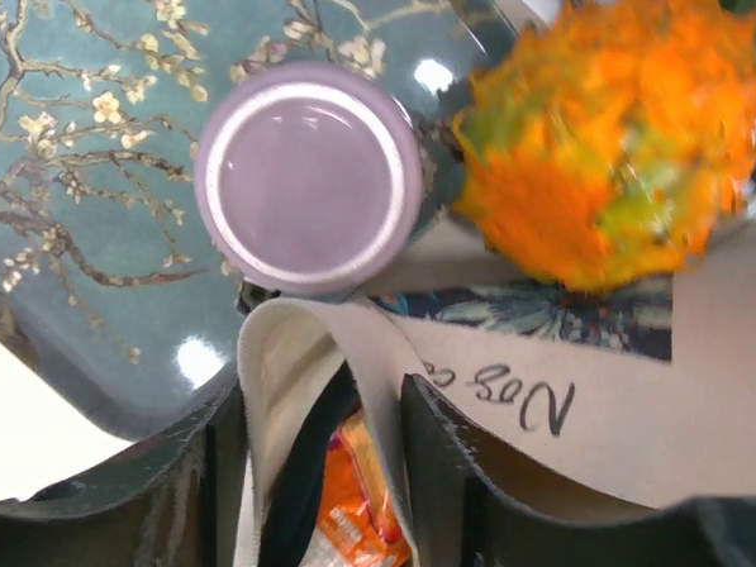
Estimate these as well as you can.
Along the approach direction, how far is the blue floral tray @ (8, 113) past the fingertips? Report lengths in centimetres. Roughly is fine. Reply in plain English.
Still 18 centimeters.
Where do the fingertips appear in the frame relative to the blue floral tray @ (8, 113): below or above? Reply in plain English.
In the frame, the fingertips are below the blue floral tray @ (8, 113).
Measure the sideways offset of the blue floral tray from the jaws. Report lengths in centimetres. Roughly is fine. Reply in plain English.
My estimate is 17 centimeters to the left.
